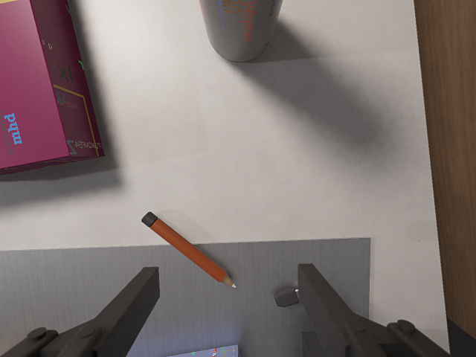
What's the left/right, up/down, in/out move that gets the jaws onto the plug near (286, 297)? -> 2 in right, 2 in down and 3 in forward
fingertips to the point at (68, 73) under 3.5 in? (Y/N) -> N
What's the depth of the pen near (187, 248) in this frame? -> 8 in
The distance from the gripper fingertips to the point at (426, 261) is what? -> 8 in
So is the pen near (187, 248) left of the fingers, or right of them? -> left
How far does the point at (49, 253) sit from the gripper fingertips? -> 7 in
